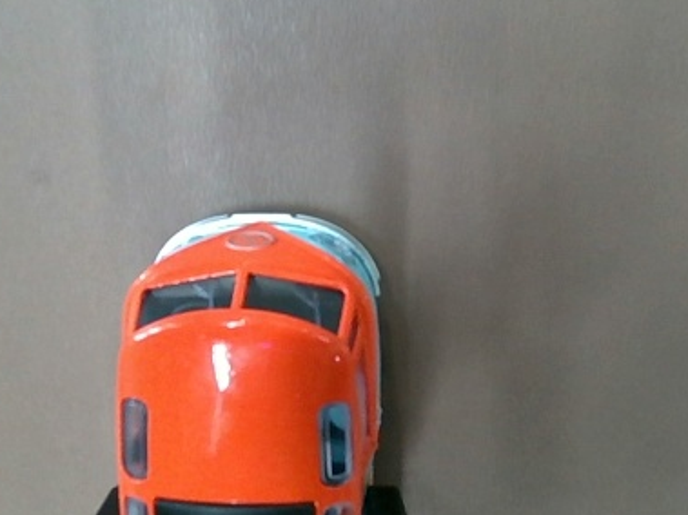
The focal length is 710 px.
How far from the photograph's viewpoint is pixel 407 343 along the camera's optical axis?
0.537 ft

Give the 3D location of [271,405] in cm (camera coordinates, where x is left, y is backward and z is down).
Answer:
(1.2, -11.4, 2.4)

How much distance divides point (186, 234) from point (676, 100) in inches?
4.28

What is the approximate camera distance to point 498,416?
165 millimetres

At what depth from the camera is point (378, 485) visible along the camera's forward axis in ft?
0.56

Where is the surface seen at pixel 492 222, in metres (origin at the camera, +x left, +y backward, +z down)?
(-0.033, -0.158, -0.008)

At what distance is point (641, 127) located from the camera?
0.15 m

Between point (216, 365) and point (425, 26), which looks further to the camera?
point (425, 26)

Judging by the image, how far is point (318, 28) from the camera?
152mm

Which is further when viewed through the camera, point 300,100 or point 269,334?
point 300,100

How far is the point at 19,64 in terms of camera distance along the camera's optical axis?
0.511 ft

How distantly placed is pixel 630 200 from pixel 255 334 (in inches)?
3.56

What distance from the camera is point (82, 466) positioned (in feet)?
0.56

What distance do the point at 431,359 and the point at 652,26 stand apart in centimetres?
8.5

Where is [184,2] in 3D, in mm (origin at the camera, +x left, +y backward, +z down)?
(35, -152, -56)

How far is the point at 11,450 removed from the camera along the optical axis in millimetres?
172

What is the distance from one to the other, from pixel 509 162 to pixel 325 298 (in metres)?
0.06

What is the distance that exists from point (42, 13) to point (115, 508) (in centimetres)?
11.0

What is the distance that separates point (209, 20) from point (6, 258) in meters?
0.07

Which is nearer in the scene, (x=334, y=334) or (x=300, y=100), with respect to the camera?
(x=334, y=334)

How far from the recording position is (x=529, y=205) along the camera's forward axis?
157 millimetres
